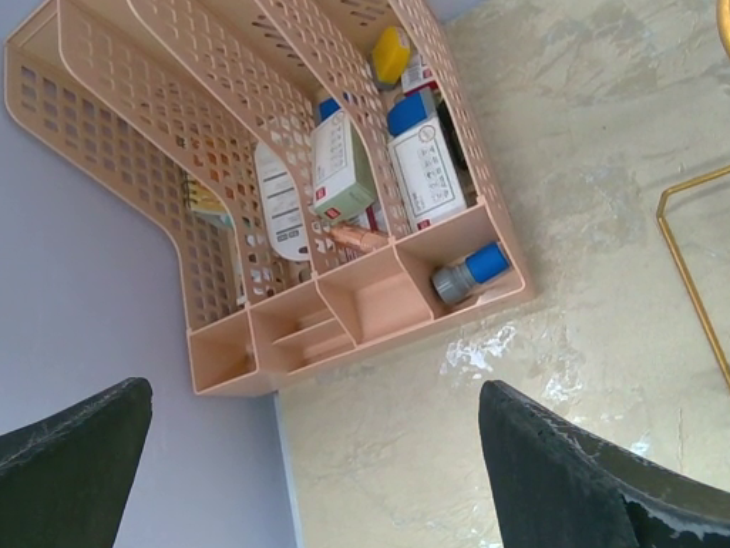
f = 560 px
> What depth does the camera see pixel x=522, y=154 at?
roughly 521 millimeters
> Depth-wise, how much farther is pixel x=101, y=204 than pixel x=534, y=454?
roughly 432 millimeters
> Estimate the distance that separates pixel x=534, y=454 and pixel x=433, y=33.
roughly 504 millimeters
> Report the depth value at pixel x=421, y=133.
roughly 530 millimeters
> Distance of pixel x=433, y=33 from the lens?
roughly 535 millimeters
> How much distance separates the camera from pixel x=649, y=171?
roughly 463 millimeters
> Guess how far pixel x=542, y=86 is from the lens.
roughly 527 millimeters
